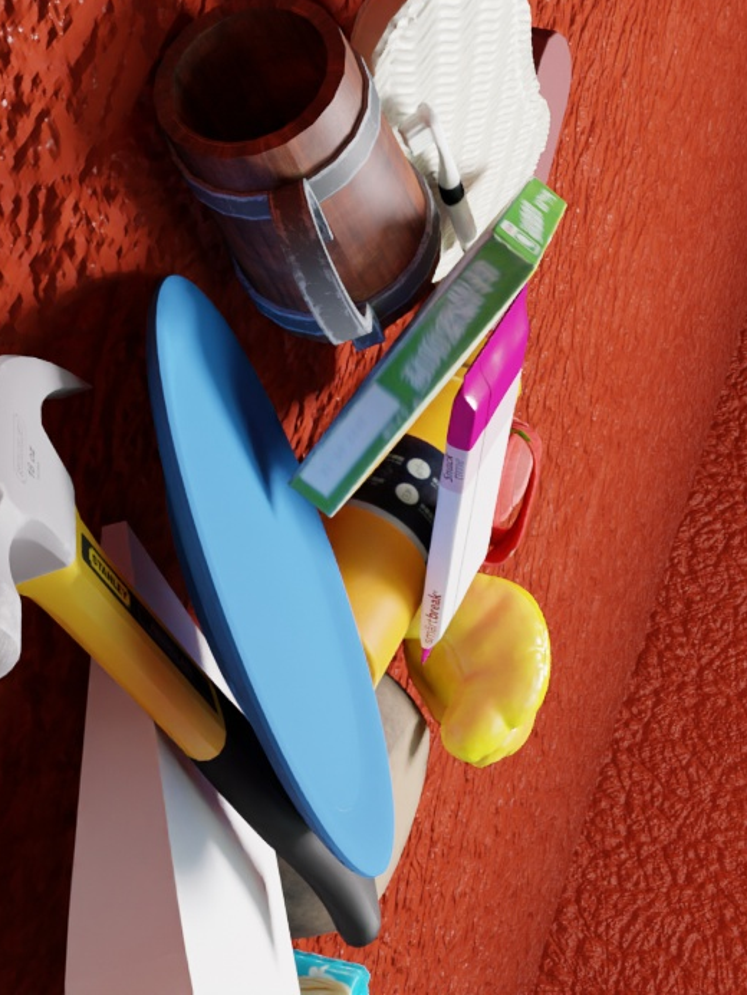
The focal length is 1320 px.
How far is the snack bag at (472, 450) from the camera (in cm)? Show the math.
Endpoints: (499, 322), (439, 642)
Physical size: about 15.0 cm
Size in the image = sqrt((499 - 439)^2 + (642 - 322)^2) = 326 px
Depth = focal length * physical size / size in the image = 1320 * 15.0 / 326 = 60.7 cm
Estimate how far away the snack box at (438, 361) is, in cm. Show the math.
Endpoints: (558, 196), (309, 501)
Physical size: about 17.1 cm
Size in the image = sqrt((558 - 309)^2 + (501 - 196)^2) = 394 px
Depth = focal length * physical size / size in the image = 1320 * 17.1 / 394 = 57.3 cm
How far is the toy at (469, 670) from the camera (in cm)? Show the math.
Endpoints: (479, 573), (478, 767)
Physical size: about 12.0 cm
Size in the image = sqrt((479 - 478)^2 + (767 - 573)^2) = 194 px
Depth = focal length * physical size / size in the image = 1320 * 12.0 / 194 = 81.6 cm
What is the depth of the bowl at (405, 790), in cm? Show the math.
Endpoints: (423, 712), (294, 938)
Physical size: about 14.4 cm
Size in the image = sqrt((423 - 294)^2 + (938 - 712)^2) = 260 px
Depth = focal length * physical size / size in the image = 1320 * 14.4 / 260 = 73.1 cm
